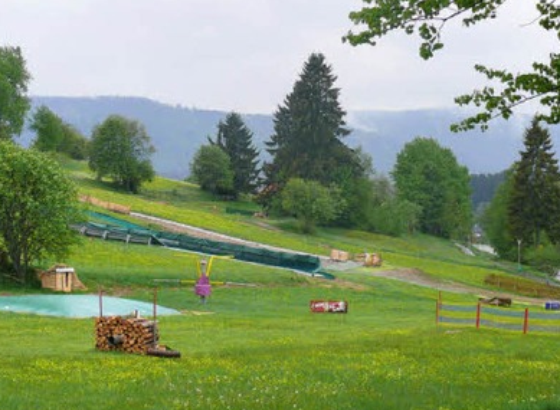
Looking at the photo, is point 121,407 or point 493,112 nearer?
point 493,112

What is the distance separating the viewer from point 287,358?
24853mm

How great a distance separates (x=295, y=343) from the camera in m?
30.0

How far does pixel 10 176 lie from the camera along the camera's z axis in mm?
47379

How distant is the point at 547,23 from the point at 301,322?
96.0ft

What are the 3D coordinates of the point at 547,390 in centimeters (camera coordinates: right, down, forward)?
(696, 483, 2066)

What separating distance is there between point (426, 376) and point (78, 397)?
9685mm

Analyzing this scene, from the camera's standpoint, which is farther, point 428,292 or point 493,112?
point 428,292

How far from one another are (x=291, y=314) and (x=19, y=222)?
17428 millimetres

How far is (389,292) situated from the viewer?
64.1m

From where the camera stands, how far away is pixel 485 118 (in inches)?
493

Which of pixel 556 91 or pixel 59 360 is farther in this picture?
pixel 59 360

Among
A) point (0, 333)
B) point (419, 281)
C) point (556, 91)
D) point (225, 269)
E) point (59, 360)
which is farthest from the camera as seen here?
point (419, 281)

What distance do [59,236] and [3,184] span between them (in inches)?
181

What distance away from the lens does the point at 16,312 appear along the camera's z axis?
37904mm

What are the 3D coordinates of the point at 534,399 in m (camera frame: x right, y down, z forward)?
(6.01, 4.58, 18.74)

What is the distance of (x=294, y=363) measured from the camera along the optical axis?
938 inches

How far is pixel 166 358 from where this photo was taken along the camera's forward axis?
80.2 ft

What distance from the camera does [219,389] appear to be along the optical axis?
18930 millimetres

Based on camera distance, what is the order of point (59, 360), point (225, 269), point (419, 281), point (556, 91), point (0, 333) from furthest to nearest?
point (419, 281)
point (225, 269)
point (0, 333)
point (59, 360)
point (556, 91)

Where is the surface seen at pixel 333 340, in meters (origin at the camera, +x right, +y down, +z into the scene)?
(2.12, 5.39, 31.45)

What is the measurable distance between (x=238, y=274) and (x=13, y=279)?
64.0 ft

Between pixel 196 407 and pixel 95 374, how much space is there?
4.73 m
